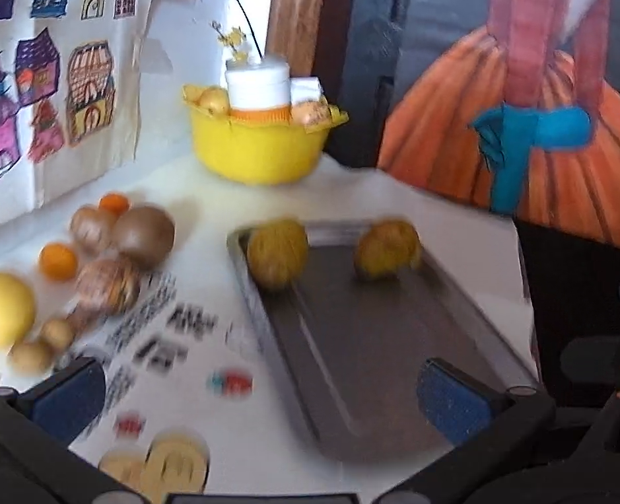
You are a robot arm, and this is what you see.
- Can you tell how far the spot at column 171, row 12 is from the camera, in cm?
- 55.1 cm
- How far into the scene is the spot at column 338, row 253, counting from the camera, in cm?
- 51.3 cm
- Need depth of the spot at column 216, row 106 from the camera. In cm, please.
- 61.8 cm
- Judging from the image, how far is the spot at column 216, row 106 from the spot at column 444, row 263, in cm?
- 35.0 cm
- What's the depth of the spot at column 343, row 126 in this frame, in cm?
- 96.0 cm
